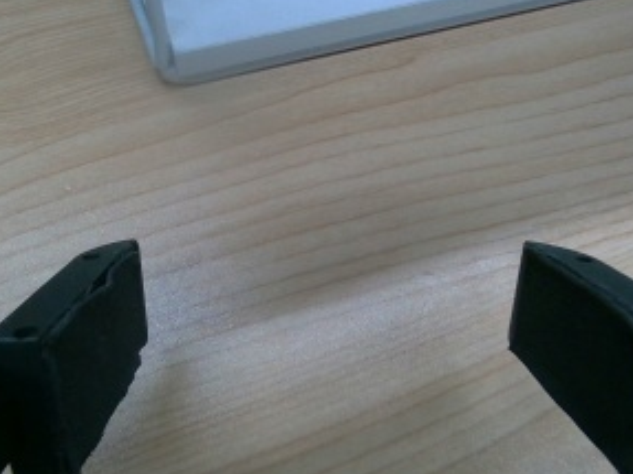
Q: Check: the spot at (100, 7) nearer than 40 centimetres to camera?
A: yes
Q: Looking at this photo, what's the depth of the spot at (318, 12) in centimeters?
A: ~16 centimetres
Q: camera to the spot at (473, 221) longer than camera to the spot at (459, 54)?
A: no
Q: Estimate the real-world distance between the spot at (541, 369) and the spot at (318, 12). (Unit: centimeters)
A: ~12 centimetres
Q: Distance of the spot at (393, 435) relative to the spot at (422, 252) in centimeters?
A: ~5 centimetres
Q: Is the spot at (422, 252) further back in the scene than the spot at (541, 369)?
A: yes
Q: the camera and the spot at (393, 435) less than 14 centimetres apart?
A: yes
